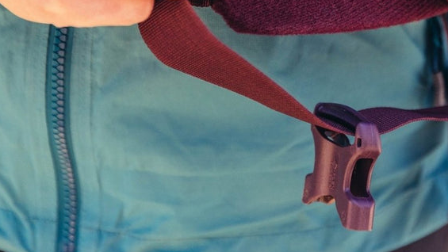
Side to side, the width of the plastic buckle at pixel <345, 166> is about 1.4 inches.
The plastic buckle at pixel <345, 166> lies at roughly 26.4 inches from the camera.
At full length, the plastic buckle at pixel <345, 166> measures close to 2.5 inches.
